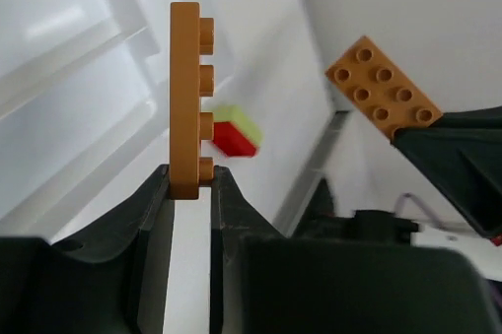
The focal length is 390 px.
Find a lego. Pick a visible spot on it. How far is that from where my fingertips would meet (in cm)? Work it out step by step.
Where the fingertips would meet: at (186, 175), depth ≈ 14.9 cm
Lego: at (381, 91), depth ≈ 22.4 cm
Ahead = object depth - fingertip depth = 22.4 - 14.9 = 7.5 cm
Right of the fingertips ≈ 11.0 cm
Down from the fingertips ≈ -4.0 cm
Total distance = √(ahead² + right² + down²) = √(7.5² + 11.0² + (-4.0)²) = 13.9 cm
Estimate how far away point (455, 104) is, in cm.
66.6
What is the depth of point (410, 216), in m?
0.860
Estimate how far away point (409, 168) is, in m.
0.792
